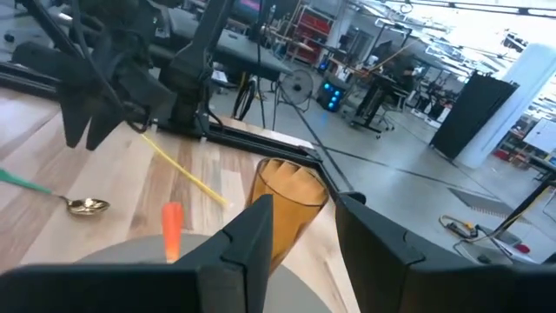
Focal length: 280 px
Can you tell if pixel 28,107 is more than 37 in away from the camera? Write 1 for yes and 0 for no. 0
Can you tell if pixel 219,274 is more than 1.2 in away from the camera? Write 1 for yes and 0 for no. 1
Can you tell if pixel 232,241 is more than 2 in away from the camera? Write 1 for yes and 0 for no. 1
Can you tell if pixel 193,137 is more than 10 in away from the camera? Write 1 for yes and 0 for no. 1
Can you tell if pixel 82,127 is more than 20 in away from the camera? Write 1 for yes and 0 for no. 0
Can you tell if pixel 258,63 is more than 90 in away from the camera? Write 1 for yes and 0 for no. 0
